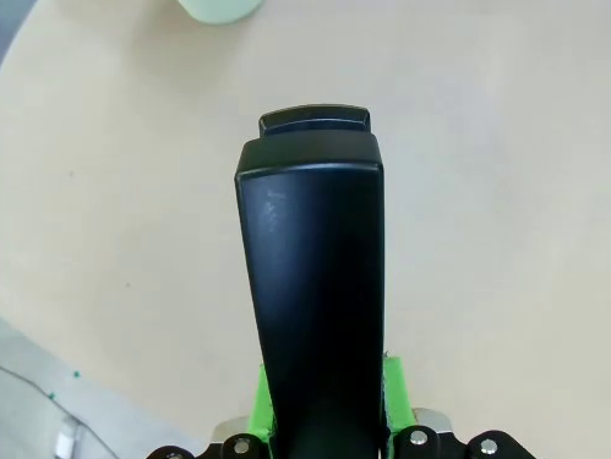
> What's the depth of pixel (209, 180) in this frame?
29.0 cm
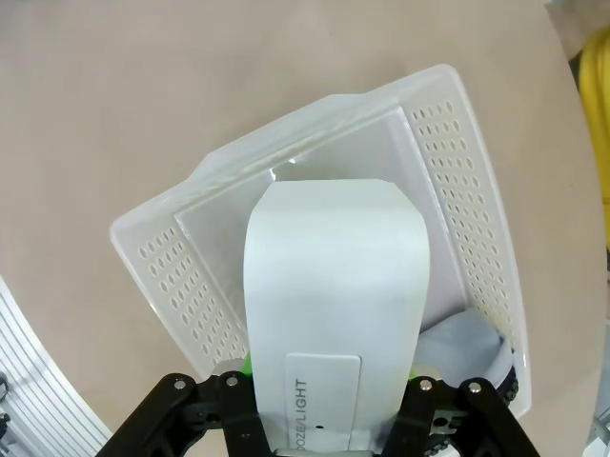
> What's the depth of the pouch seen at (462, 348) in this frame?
22.6 cm
